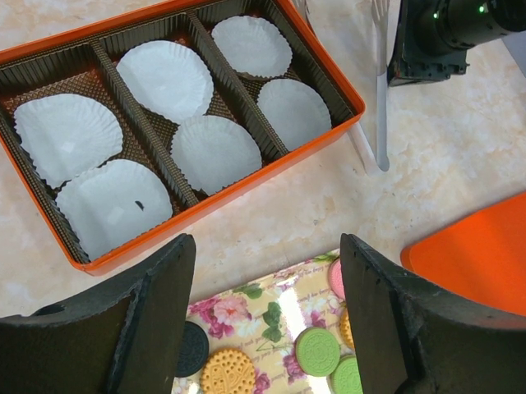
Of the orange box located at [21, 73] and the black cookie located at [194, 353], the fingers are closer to the black cookie.
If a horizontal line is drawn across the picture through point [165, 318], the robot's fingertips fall above it.
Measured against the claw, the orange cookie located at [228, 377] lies left.
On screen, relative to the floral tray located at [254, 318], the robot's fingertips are higher.
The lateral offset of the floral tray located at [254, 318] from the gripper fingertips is 0.012m to the left.
